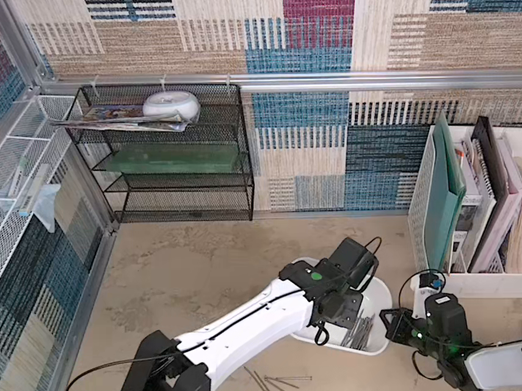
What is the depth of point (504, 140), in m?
0.99
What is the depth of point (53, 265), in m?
1.01
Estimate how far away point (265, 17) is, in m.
0.87
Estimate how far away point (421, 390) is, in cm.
92.5
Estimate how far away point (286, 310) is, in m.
0.58
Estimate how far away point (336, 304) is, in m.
0.65
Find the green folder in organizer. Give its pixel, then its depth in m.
(445, 193), 0.835 m
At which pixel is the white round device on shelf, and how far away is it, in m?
(181, 104), 0.899 m
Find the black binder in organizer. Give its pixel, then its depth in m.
(483, 135), 0.943 m
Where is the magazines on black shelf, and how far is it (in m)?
(173, 113), 0.804 m
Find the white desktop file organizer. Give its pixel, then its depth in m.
(496, 213), 0.869 m
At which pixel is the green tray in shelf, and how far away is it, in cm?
(176, 160), 96.3 cm
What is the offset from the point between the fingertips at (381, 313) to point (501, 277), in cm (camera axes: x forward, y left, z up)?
1.3, -25.9, 7.6
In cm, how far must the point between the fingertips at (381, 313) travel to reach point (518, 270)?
30.7
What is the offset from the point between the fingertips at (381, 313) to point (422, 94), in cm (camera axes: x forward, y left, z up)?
3.1, -9.4, 47.5
